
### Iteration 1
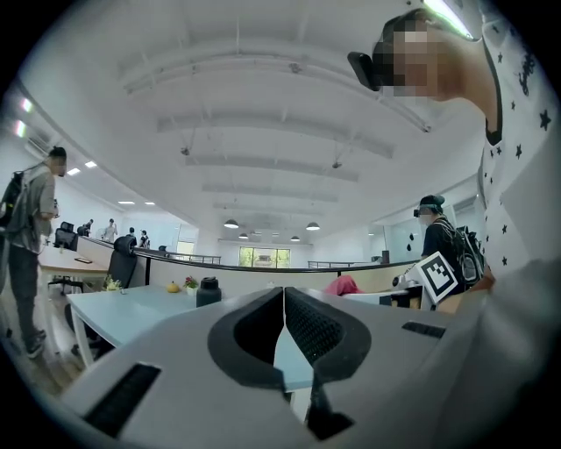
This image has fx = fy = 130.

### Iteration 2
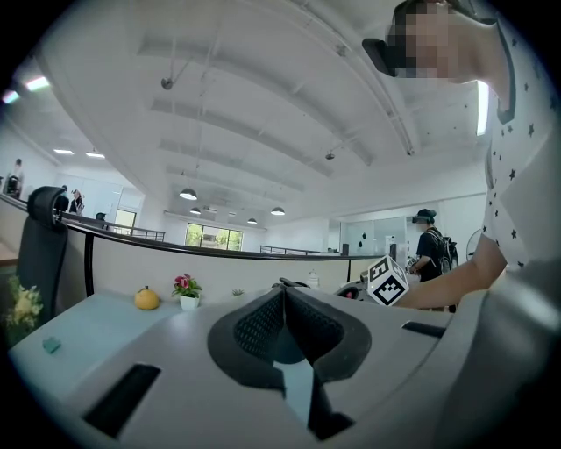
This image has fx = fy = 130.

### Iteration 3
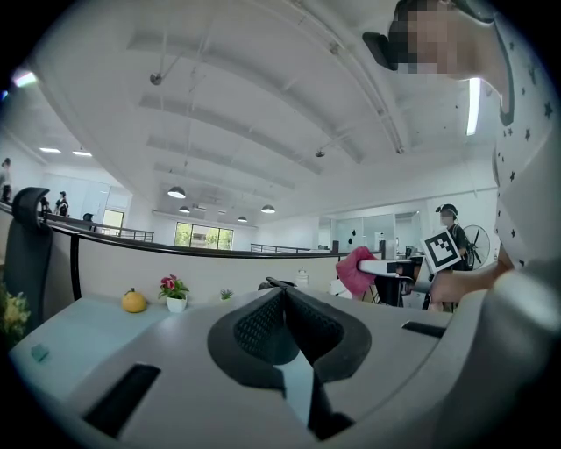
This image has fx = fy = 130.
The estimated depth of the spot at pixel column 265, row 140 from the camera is 3.16 metres.
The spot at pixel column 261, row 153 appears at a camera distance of 3.67 metres.
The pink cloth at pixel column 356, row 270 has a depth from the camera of 0.23 metres.
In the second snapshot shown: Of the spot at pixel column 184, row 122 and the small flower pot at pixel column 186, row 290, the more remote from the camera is the spot at pixel column 184, row 122.
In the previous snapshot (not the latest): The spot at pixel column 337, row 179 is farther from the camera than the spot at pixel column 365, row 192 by 0.73 metres.
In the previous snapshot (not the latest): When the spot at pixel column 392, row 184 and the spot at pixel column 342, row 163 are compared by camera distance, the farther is the spot at pixel column 342, row 163.
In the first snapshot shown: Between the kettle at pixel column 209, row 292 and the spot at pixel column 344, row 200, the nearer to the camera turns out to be the kettle at pixel column 209, row 292.
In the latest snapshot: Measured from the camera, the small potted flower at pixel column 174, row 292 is 0.40 metres away.
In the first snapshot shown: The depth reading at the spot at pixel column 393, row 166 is 2.89 metres.
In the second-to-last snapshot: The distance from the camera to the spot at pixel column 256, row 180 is 4.79 metres.
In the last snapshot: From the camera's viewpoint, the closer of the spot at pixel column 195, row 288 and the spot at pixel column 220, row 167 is the spot at pixel column 195, row 288.
